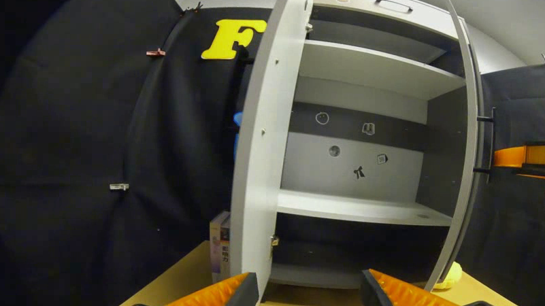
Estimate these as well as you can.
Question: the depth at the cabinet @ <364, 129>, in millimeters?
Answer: 696 millimeters.

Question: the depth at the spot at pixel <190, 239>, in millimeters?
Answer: 881 millimeters.

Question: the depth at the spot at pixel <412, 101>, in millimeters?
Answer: 674 millimeters.

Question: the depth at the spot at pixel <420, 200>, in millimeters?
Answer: 609 millimeters.

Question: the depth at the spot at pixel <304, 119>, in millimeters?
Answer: 731 millimeters.

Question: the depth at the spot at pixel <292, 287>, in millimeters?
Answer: 526 millimeters.

